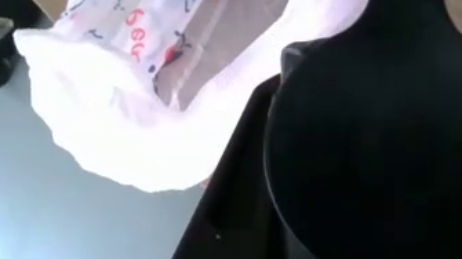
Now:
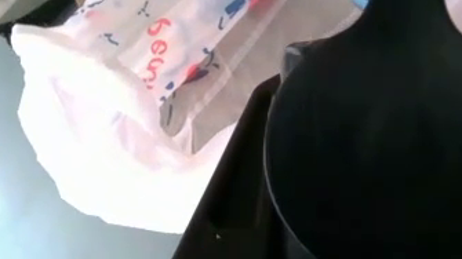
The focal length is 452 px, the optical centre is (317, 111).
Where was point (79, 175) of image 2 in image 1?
[94, 145]
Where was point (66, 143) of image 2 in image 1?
[79, 121]
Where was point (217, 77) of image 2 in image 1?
[191, 55]
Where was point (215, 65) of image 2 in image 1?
[188, 45]
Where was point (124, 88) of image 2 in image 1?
[120, 65]
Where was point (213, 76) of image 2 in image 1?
[187, 54]
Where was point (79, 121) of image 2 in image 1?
[85, 101]
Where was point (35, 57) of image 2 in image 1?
[38, 53]
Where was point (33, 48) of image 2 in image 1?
[36, 46]
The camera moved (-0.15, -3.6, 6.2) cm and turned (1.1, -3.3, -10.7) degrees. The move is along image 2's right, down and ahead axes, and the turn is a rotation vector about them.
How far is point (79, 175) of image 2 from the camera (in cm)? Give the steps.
Match in image 1: (94, 145)
Lens distortion: small
With the camera's turn undone = (94, 145) rotated by (-1.1, 3.3, 10.7) degrees = (122, 114)
Shift in y = 114 − 175 = -61 px
Pixels from centre = 114 − 111 = 3 px
Depth = (focal length × move down − pixels from centre × move ahead) / shift = (452 × (-3.6) − 3 × 6.2) / (-61) = (-1627.2 − 18.6) / (-61) = -1645.8 / (-61) = 27.0 cm
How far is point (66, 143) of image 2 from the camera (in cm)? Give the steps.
Match in image 1: (79, 121)
Lens distortion: small
With the camera's turn undone = (79, 121) rotated by (-1.1, 3.3, 10.7) degrees = (113, 88)
Shift in y = 88 − 143 = -55 px
Pixels from centre = 88 − 111 = -23 px
Depth = (focal length × move down − pixels from centre × move ahead) / shift = (452 × (-3.6) − (-23) × 6.2) / (-55) = (-1627.2 − (-142.6)) / (-55) = -1484.6 / (-55) = 27.0 cm
